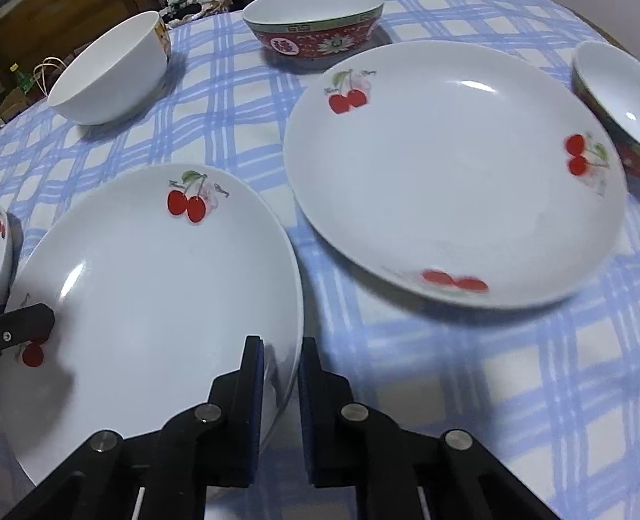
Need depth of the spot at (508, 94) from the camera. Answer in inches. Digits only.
7.1
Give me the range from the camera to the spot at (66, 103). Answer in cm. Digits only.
20.1
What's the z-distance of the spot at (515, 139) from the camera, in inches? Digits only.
6.8
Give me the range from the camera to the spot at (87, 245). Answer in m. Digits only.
0.175
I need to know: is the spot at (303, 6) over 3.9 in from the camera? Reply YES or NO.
YES
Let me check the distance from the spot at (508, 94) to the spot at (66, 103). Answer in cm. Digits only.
33.5
